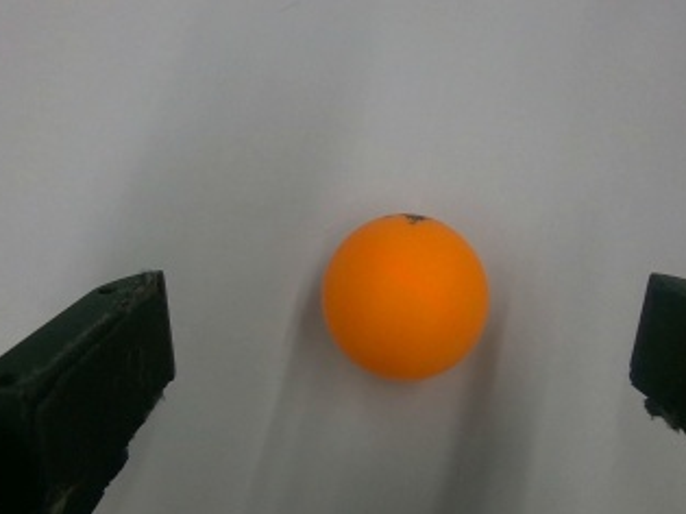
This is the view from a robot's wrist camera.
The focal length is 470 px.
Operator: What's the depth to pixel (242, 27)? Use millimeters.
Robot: 176 mm
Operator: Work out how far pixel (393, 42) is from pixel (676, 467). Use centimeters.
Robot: 16 cm
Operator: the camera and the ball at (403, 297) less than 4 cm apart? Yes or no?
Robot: no
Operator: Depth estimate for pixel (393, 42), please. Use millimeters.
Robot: 165 mm
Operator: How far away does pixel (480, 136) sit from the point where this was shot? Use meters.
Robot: 0.15 m
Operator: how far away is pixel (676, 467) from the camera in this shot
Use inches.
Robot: 5 in
